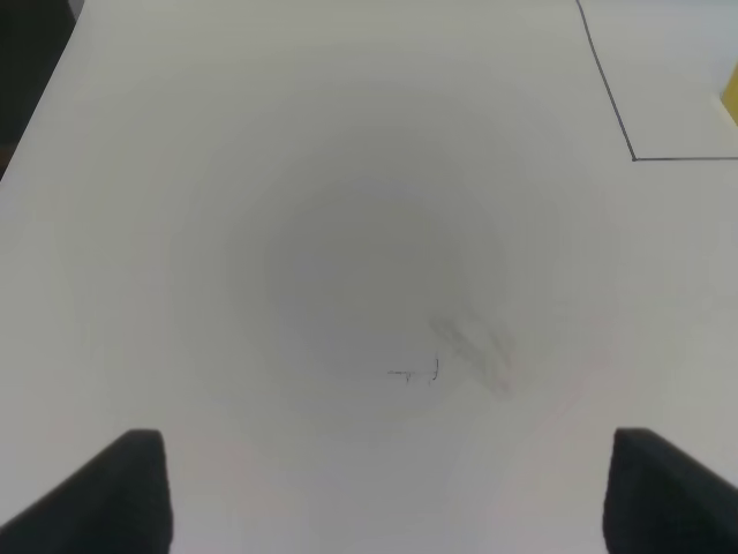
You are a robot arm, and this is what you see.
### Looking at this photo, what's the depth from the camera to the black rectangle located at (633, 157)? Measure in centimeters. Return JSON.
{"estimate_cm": 51.2}

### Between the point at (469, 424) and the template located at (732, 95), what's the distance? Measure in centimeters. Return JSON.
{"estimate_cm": 35.3}

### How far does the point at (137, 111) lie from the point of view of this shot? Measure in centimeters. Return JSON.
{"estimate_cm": 55.3}

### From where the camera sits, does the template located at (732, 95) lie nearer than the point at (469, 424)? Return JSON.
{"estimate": false}

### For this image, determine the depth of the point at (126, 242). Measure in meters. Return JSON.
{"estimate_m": 0.470}

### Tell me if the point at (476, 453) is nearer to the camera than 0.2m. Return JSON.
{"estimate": false}

